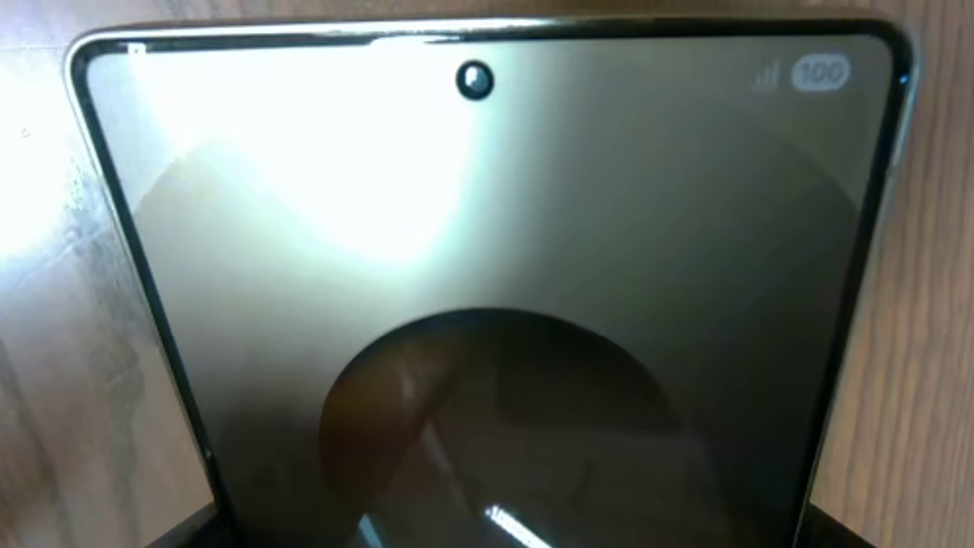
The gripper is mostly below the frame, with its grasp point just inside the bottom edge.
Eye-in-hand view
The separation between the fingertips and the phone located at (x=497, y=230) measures 52 mm.
